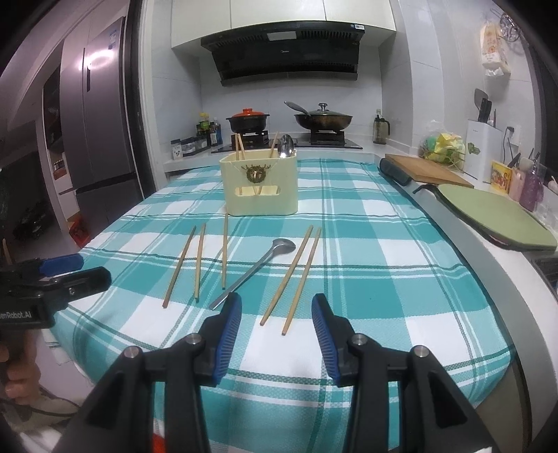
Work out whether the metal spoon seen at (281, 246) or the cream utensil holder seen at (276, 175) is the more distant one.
The more distant is the cream utensil holder.
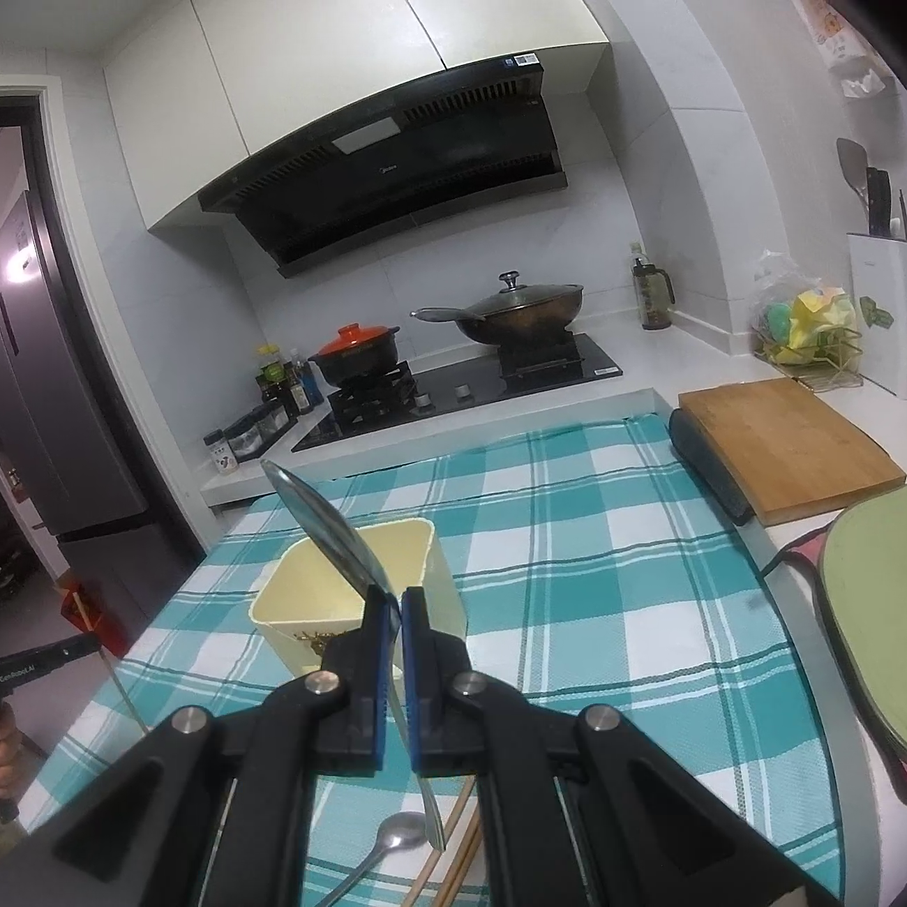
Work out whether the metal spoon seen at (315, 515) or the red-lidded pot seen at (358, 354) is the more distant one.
The more distant is the red-lidded pot.
